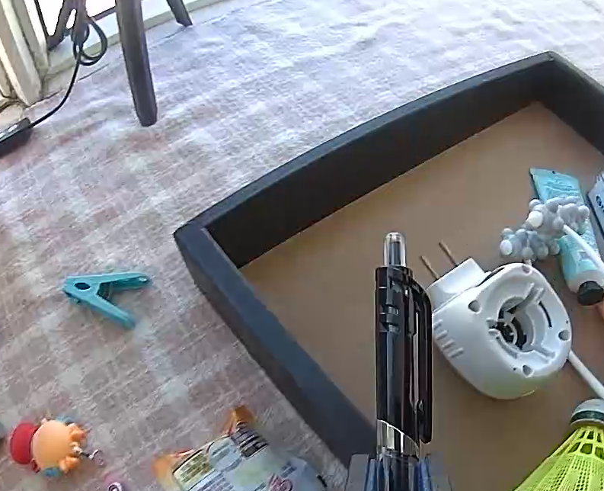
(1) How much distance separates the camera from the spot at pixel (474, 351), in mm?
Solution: about 183mm
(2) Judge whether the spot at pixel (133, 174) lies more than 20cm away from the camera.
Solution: yep
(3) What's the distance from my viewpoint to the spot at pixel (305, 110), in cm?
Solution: about 32.4cm
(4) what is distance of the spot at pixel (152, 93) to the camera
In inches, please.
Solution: about 12.3in
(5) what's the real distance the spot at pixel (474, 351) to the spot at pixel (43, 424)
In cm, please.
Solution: about 21.0cm
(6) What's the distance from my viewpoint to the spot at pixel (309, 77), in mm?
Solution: about 347mm
